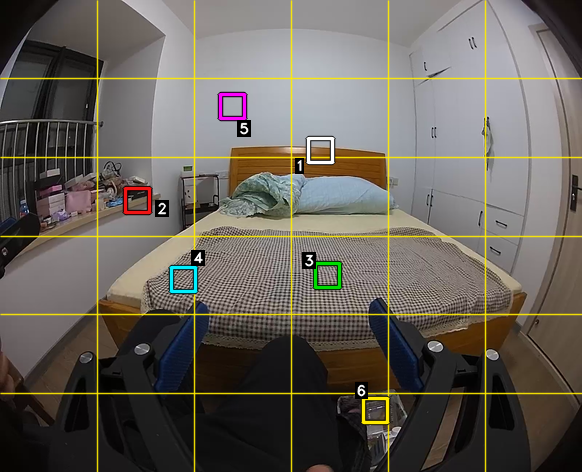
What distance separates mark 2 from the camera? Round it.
Around 147 cm.
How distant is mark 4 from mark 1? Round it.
Around 207 cm.
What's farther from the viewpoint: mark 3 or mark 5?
Mark 5.
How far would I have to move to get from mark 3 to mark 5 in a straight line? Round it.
Around 232 cm.
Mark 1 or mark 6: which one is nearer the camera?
Mark 6.
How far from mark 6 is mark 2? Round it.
Around 198 cm.
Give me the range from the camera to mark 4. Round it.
Around 67 cm.
